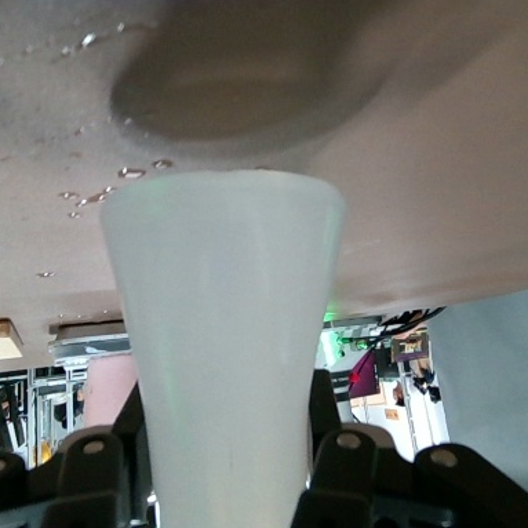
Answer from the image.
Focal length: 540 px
(1) Say how the jaws should travel, in their own frame, to arrive at the bottle at 224,280. Reply in plain English.
Solution: 0.0 in to the left, 1.8 in up and 1.4 in back.
